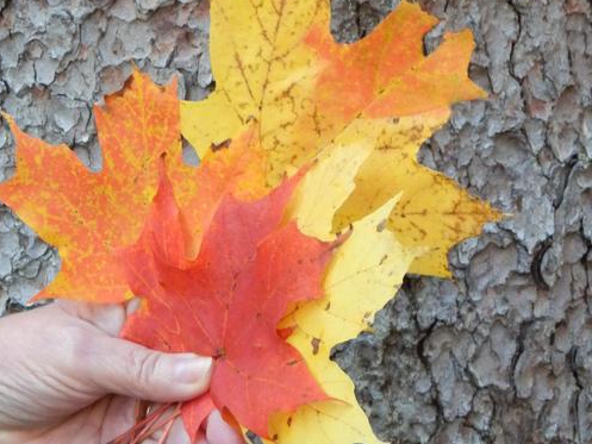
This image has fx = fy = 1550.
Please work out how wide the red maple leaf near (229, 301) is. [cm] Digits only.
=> 11.4
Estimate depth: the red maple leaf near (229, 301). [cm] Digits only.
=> 63.7
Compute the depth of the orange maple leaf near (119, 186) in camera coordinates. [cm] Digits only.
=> 67.8
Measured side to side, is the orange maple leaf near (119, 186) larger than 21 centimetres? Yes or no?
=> No.
